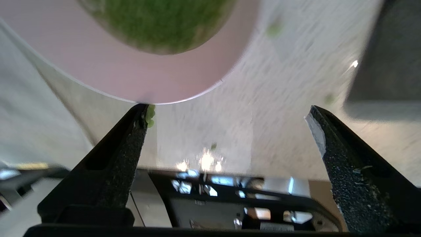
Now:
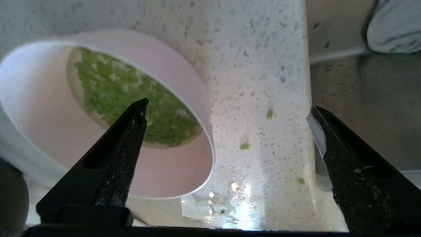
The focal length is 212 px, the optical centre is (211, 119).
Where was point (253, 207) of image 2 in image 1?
[252, 141]
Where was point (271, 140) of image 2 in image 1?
[309, 22]
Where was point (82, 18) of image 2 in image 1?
out of view
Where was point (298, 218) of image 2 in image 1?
[301, 159]
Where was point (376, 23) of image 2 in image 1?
out of view
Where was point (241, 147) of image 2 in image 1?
[264, 34]
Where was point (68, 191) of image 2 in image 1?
on the gripper
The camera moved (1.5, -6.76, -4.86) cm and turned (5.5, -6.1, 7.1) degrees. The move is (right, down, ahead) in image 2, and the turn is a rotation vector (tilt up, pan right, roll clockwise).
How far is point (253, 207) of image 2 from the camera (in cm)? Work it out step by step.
Same point in image 1: (252, 141)
Lens distortion: small
Corrected for the turn = (252, 141) rotated by (-5.5, 6.1, -7.1) degrees = (281, 156)
Parallax in y = 156 - 207 = -51 px
Pixels from centre = 156 - 119 = 37 px
Depth = (focal length × move down - pixels from centre × move ahead) / parallax = (212 × (-6.76) - 37 × (-4.86)) / (-51) = (-1433.12 - (-179.82)) / (-51) = -1253.3 / (-51) = 24.6 cm
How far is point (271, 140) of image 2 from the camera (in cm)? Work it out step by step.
Same point in image 1: (309, 22)
Lens distortion: small
Corrected for the turn = (309, 22) rotated by (-5.5, 6.1, -7.1) degrees = (321, 29)
Parallax in y = 29 - 140 = -111 px
Pixels from centre = 29 - 119 = -90 px
Depth = (focal length × move down - pixels from centre × move ahead) / parallax = (212 × (-6.76) - (-90) × (-4.86)) / (-111) = (-1433.12 - 437.4) / (-111) = -1870.52 / (-111) = 16.9 cm
